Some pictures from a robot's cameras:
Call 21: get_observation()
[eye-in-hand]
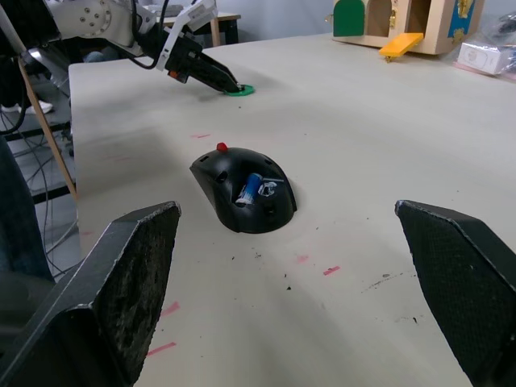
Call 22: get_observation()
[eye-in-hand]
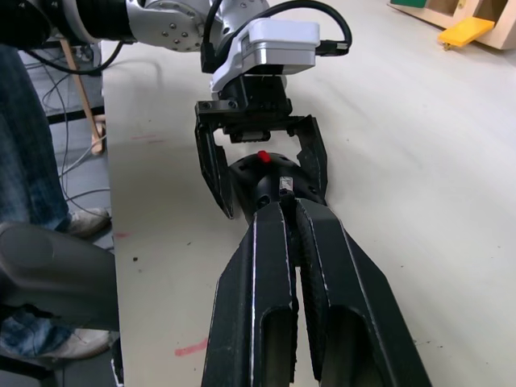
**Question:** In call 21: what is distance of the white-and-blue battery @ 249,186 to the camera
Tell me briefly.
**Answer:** It's roughly 22.5 centimeters from the lens.

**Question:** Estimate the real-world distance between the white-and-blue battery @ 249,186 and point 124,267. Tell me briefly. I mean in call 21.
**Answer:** Roughly 16.3 centimeters.

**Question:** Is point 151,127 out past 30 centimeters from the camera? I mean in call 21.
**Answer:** Yes

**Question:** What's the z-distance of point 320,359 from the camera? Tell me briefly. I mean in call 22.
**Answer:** Around 6.5 centimeters.

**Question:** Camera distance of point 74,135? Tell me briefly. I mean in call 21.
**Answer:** 37.5 centimeters, roughly.

